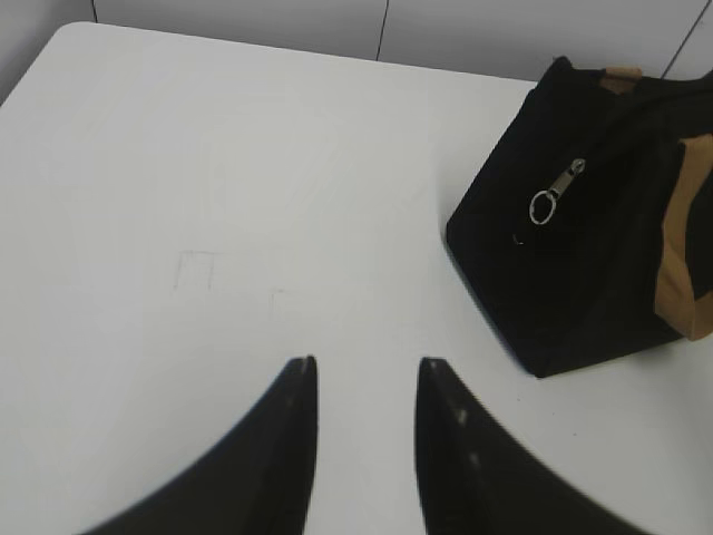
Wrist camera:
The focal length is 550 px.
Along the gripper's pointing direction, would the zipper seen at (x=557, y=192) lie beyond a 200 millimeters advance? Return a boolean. true
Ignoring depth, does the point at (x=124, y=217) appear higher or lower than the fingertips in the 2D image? higher
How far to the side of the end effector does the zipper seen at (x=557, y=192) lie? right by 131 millimeters
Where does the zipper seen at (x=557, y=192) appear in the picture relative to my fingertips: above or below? above
